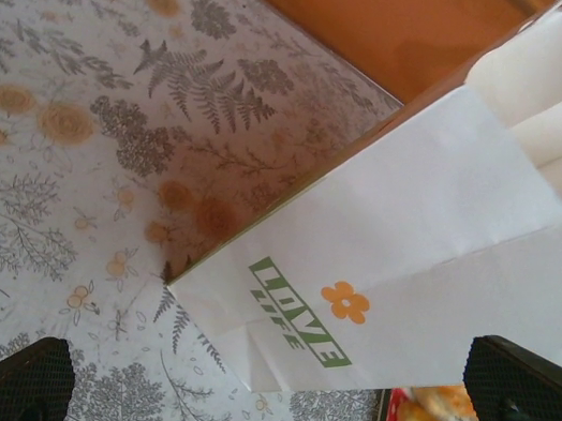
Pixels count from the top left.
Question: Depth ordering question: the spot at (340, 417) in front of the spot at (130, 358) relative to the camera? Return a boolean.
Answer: false

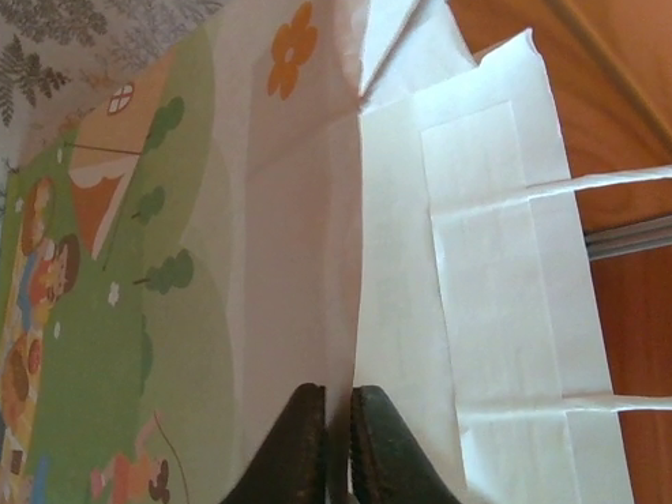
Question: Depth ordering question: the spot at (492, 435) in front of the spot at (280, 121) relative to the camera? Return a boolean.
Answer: false

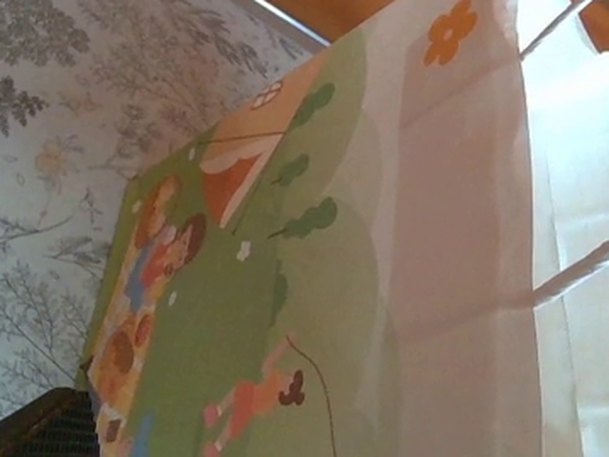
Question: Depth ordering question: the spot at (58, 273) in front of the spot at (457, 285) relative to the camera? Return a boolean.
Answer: false

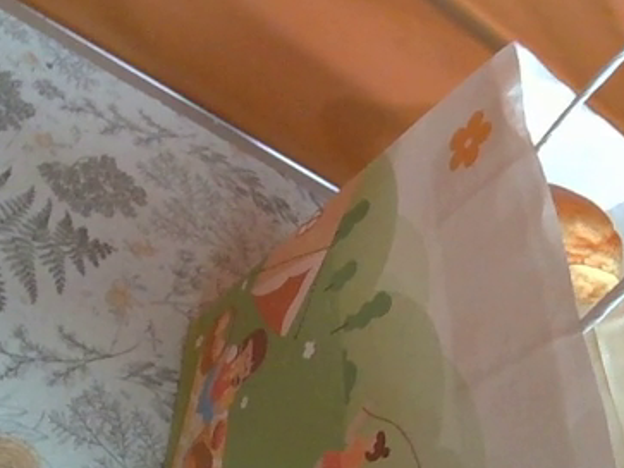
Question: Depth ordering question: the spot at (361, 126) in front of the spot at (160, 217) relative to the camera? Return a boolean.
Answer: false

